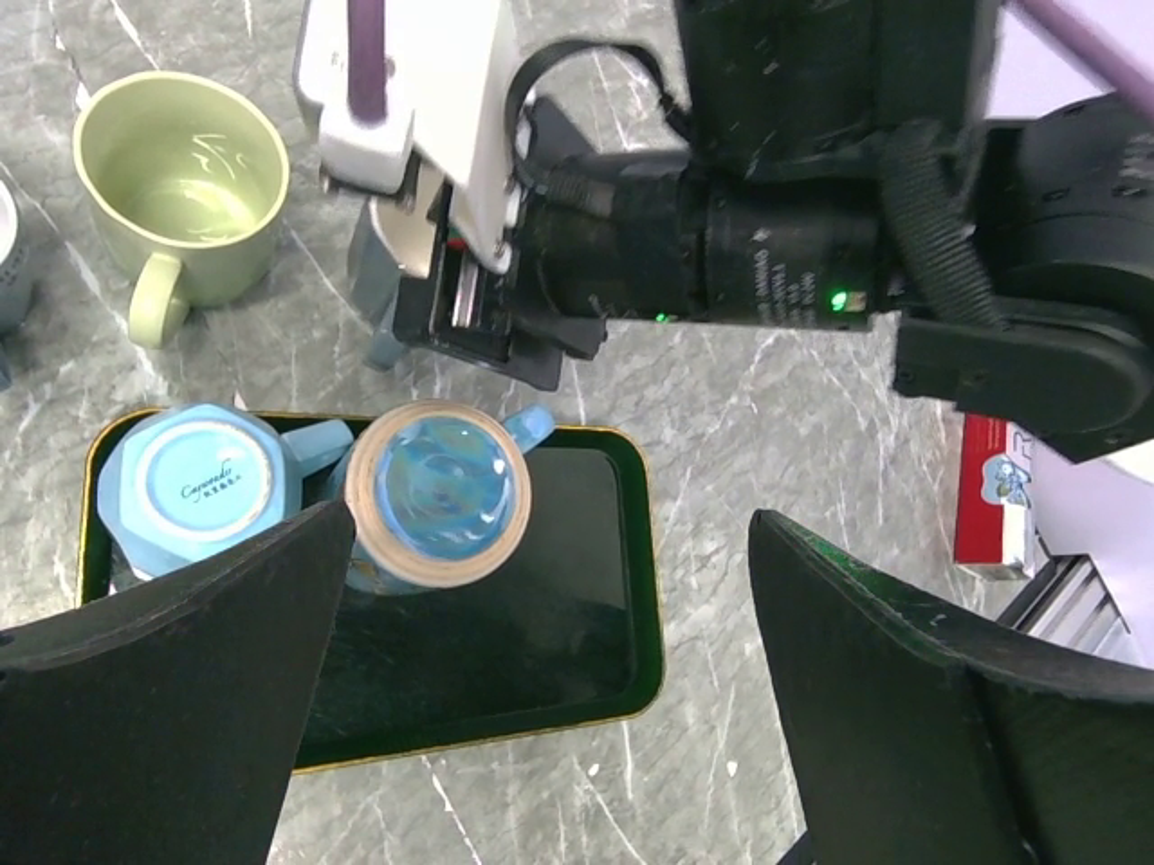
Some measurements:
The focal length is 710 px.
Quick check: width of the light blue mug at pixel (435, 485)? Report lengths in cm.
Approx. 8.2 cm.
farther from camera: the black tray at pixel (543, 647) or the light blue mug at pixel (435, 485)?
The black tray.
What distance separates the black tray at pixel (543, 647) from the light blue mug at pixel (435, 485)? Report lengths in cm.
Approx. 17.0 cm.
